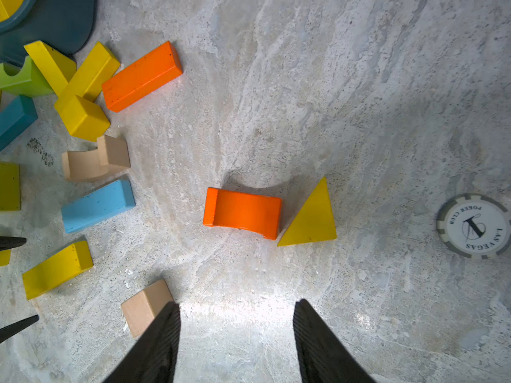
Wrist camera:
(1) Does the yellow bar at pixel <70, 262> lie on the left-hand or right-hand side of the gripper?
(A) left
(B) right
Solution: A
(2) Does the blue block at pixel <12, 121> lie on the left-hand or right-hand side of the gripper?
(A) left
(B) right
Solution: A
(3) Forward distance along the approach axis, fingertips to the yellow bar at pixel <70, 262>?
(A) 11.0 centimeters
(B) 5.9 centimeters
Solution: A
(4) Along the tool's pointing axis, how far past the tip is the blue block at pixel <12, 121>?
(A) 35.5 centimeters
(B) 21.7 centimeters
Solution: B
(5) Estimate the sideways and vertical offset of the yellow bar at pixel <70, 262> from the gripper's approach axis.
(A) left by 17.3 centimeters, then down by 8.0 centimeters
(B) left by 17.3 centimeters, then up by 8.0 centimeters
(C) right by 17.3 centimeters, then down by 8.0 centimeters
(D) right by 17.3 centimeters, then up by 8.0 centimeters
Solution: A
